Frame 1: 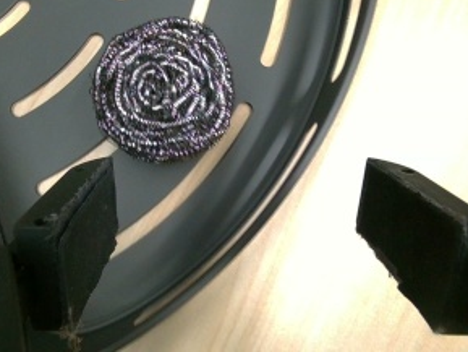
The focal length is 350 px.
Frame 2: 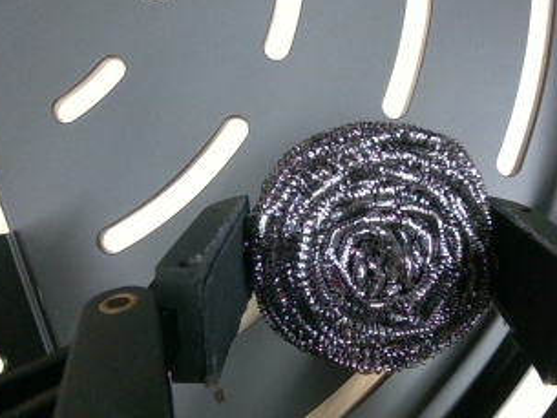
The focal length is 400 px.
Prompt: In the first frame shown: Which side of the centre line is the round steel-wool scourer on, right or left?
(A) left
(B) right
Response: A

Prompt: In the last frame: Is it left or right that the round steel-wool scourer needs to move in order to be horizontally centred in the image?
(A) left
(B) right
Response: A

